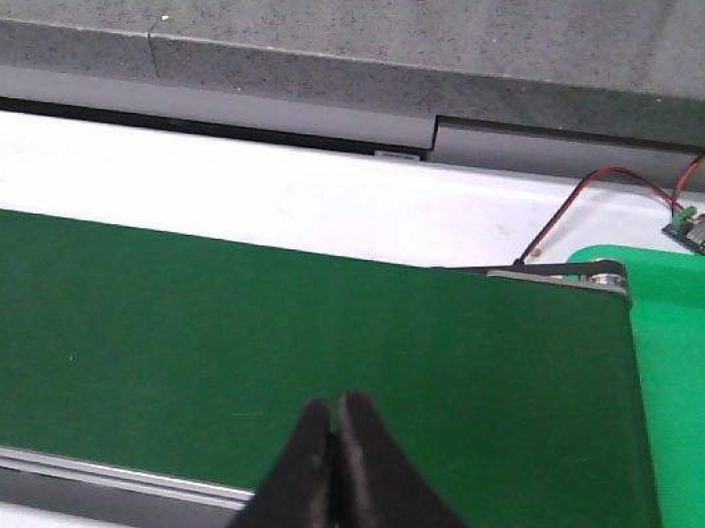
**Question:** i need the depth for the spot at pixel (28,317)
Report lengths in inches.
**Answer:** approx. 13.6 inches

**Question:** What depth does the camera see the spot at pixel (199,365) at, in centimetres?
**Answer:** approx. 33.0 centimetres

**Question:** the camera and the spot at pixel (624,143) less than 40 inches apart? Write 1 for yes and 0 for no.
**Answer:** 1

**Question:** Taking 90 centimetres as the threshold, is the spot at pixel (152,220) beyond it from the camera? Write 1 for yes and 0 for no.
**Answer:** 0

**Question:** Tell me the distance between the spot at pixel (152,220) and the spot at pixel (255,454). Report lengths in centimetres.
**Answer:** approx. 25.4 centimetres

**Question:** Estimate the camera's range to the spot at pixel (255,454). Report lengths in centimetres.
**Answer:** approx. 29.9 centimetres

